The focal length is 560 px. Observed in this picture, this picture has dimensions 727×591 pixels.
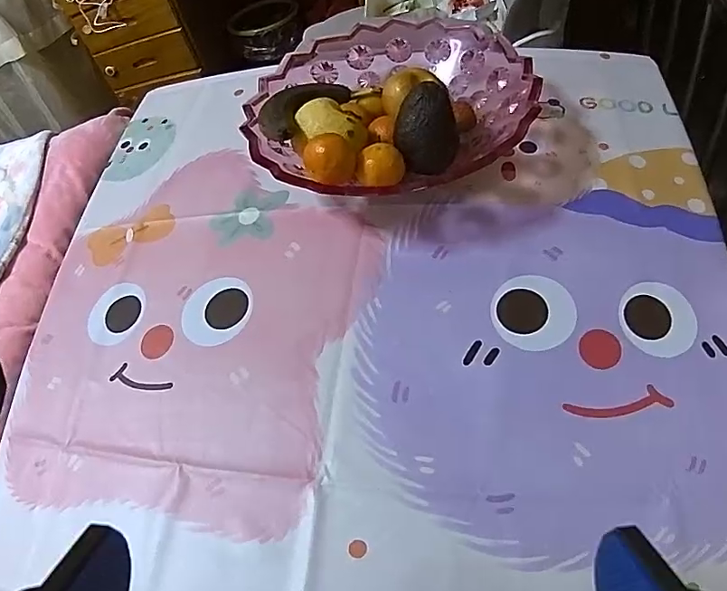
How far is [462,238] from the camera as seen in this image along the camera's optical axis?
458 millimetres

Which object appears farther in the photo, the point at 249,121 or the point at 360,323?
the point at 249,121

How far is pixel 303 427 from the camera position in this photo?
392mm

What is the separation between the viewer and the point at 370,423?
0.38 metres

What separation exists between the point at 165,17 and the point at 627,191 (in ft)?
4.46

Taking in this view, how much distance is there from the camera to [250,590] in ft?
1.09

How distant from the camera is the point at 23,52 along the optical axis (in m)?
1.28

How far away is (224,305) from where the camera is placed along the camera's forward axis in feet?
1.53

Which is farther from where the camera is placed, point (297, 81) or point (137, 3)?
point (137, 3)

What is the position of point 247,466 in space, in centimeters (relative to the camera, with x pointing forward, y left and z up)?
(38.4, 8.5, -12.3)

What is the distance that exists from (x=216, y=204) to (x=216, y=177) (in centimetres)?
4.1

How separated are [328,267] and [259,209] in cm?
10.8

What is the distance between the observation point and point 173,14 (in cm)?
133.1

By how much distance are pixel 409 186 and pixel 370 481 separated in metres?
0.21

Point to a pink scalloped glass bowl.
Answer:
(476, 61)

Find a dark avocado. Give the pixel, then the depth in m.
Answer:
[427,127], 0.434 m

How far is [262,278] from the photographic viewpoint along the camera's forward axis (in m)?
0.47

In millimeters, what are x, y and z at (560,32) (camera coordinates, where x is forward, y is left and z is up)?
(719, -286, 397)

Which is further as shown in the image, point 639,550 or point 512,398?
point 512,398
